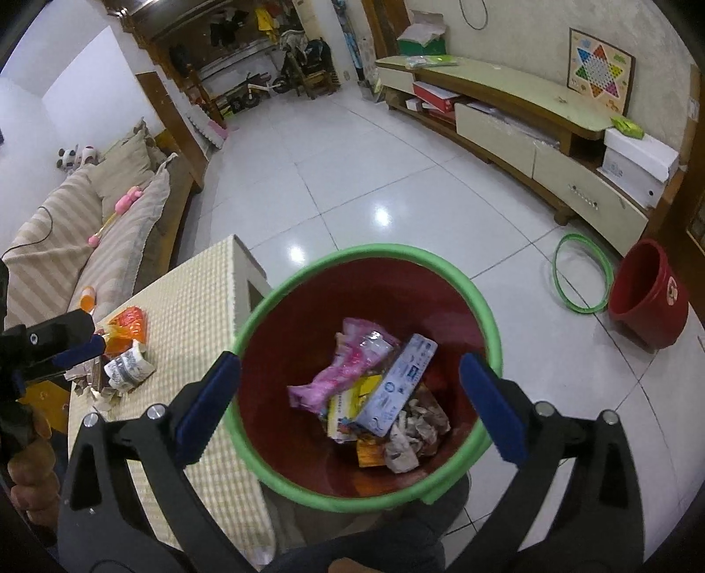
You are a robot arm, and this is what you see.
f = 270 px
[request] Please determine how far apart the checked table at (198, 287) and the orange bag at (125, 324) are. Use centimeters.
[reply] It comes to 15.8 cm.
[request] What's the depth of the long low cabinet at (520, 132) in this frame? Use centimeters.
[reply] I'd estimate 73.0 cm.
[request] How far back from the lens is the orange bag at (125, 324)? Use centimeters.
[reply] Approximately 33.0 cm.
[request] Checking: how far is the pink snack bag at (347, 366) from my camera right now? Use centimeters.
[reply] Its depth is about 33.1 cm.
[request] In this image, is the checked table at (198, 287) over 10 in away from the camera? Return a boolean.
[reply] true
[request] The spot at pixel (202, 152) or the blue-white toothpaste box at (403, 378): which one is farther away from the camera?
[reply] The spot at pixel (202, 152) is the more distant one.
